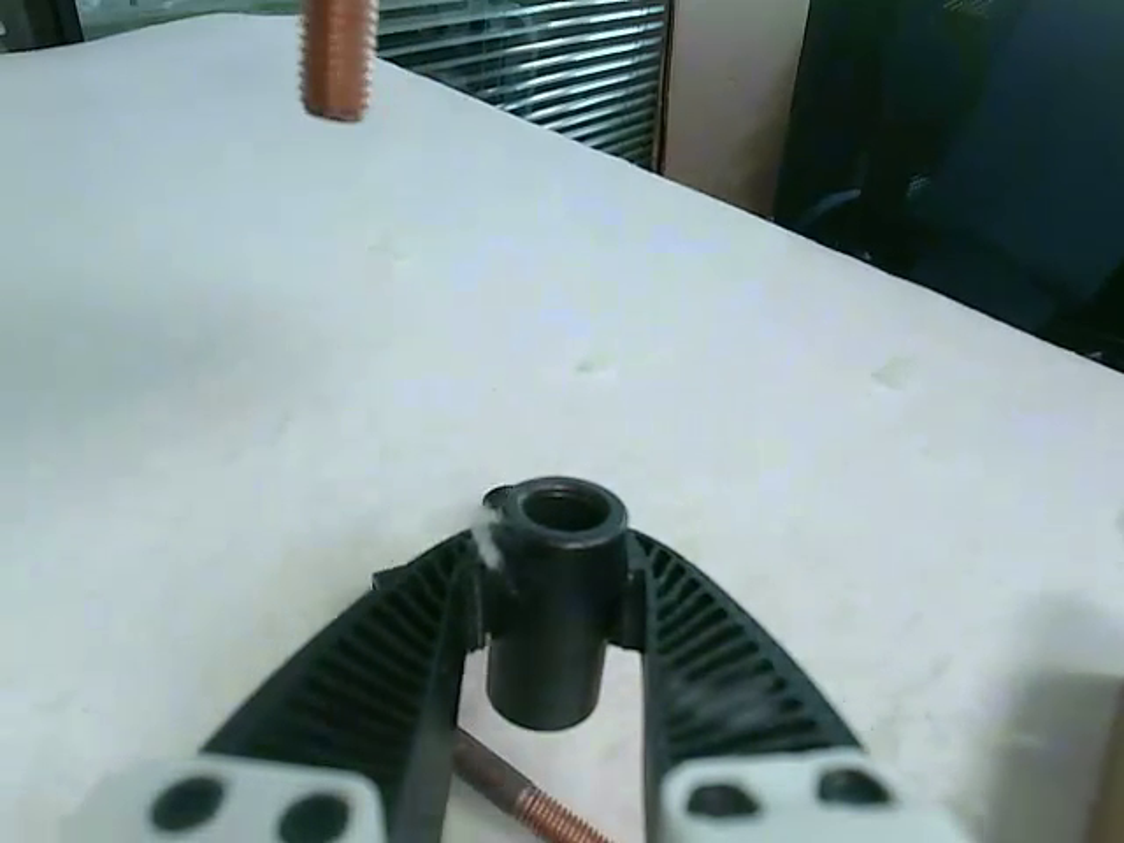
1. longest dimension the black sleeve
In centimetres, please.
4.2
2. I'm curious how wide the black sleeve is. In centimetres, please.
2.2
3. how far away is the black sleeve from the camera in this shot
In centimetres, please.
11.7
